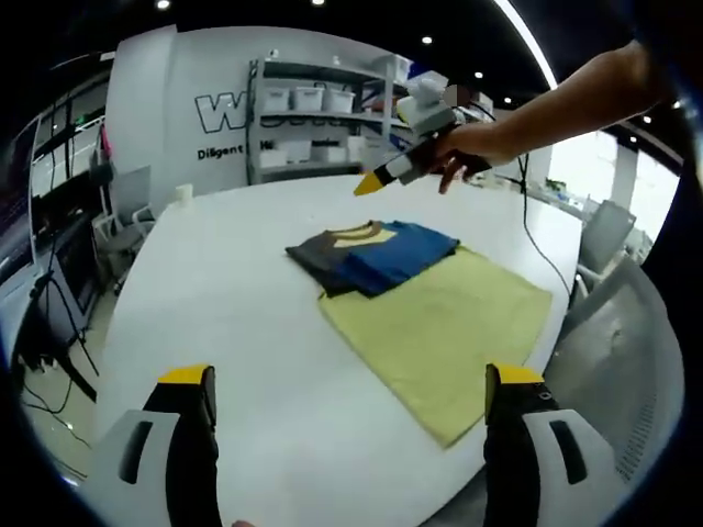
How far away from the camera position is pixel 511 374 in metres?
0.083

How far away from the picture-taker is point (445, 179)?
32.8 centimetres

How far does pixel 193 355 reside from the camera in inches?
8.02

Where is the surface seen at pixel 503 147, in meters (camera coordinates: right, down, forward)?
(0.183, -0.143, 0.221)

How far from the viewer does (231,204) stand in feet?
2.328

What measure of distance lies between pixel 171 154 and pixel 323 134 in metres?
1.881

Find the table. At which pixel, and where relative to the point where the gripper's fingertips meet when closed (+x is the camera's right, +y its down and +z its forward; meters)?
[242, 329], offset (-0.136, 0.031, 0.127)

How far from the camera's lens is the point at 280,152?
6.459 feet

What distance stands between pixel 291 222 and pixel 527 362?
564 millimetres

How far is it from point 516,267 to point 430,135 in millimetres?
351

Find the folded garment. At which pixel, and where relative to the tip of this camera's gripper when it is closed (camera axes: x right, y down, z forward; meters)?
(374, 255), offset (0.035, -0.064, 0.298)

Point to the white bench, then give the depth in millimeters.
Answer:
[253, 362], 212 millimeters

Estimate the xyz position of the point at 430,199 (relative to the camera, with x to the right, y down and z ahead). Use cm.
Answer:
(29.9, -25.8, 88.9)

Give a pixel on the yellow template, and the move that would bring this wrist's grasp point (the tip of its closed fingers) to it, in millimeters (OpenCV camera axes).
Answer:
[439,329], offset (107, 33, 146)

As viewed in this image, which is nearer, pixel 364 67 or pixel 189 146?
pixel 189 146

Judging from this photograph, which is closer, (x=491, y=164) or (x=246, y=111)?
(x=491, y=164)

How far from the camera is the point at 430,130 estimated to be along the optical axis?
0.255 m

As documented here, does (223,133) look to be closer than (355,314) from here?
No

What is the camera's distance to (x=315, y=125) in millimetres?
2553

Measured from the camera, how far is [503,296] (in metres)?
0.332

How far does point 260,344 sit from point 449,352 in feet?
0.704
